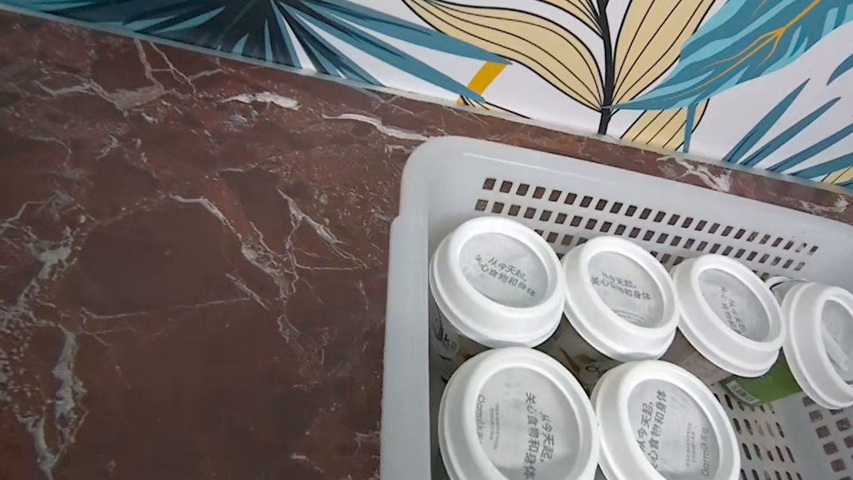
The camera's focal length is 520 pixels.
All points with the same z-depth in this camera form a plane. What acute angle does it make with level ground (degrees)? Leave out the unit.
41
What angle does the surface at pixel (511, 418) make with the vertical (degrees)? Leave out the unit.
77
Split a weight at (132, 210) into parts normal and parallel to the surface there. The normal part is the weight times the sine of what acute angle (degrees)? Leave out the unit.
90
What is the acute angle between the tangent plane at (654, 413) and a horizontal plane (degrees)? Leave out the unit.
16
